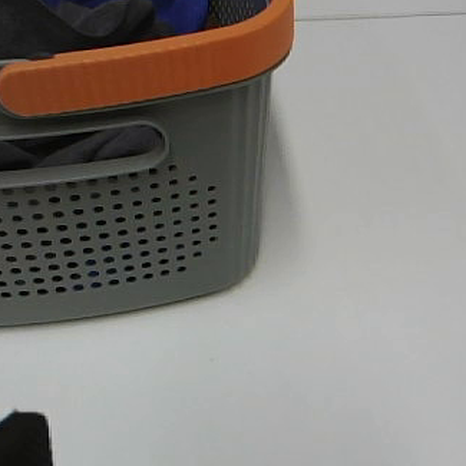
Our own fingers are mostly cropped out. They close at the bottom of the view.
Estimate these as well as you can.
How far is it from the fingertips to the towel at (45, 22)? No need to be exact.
39 centimeters from the fingertips.
